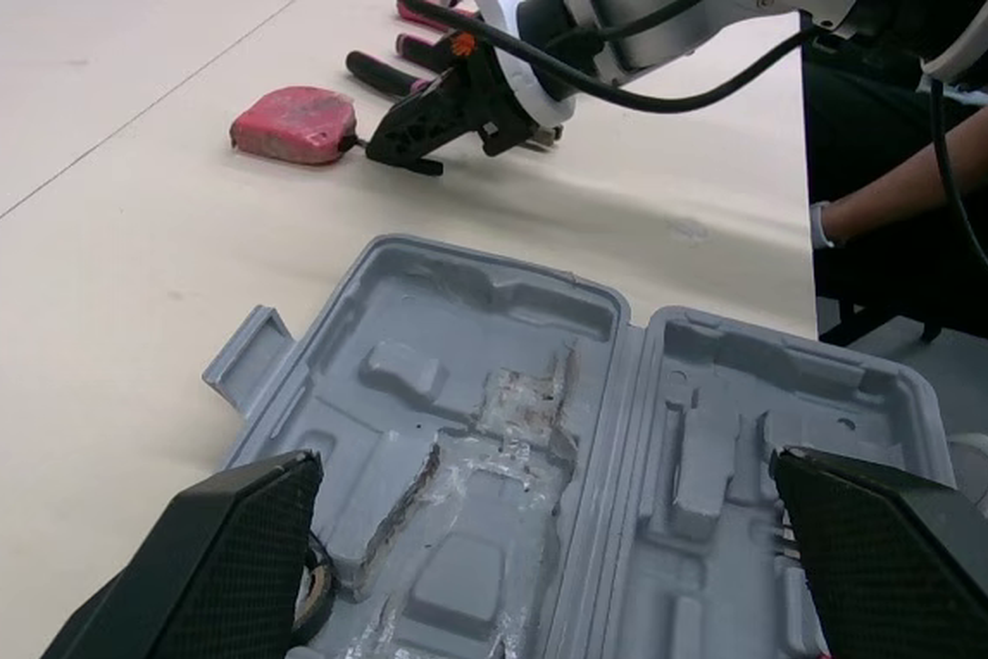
(1) Would the red block at <300, 125> sit on the left once the photo is rotated through 180 degrees? Format: JSON
Solution: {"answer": "no"}
(2) If the frame stays fixed, which way must the picture move to put the red block at <300, 125> in the centre, left or right? Format: JSON
Solution: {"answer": "right"}
